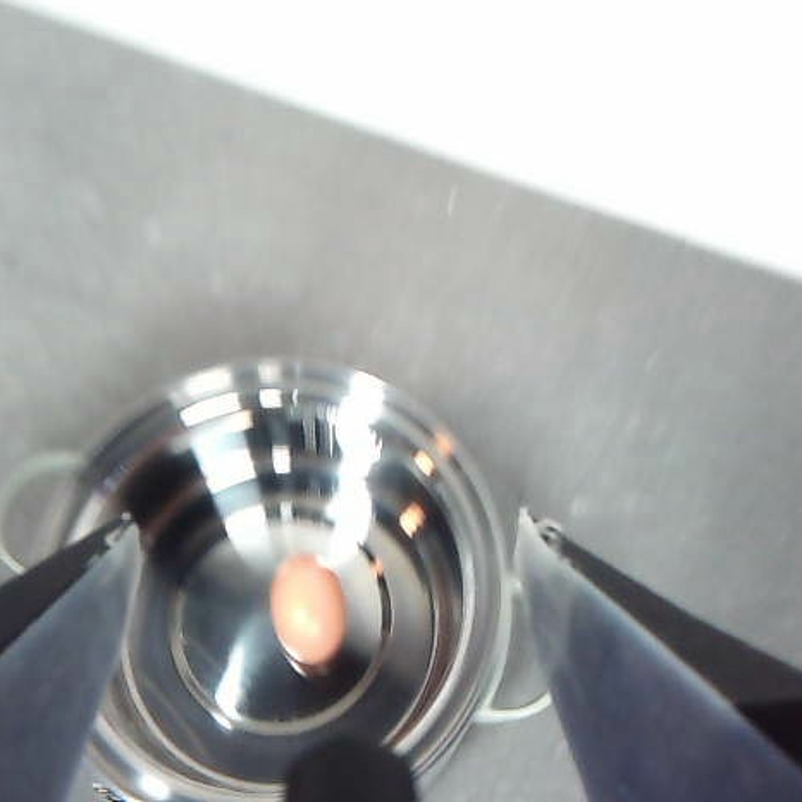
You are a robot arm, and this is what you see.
1. Tell me if the reddish-brown egg at x=308, y=608 is further right than the fingers. Reply YES or NO.
NO
2. How far across, left or right, is the pot at x=293, y=376 from the jaws?
2.7 centimetres left
3. fingertips to the reddish-brown egg at x=308, y=608, forward component along the approach axis only?
25.8 centimetres
4. Going 10 centimetres along the direction the fingers point: short of the pot at x=293, y=376 still? Reply YES or NO.
YES
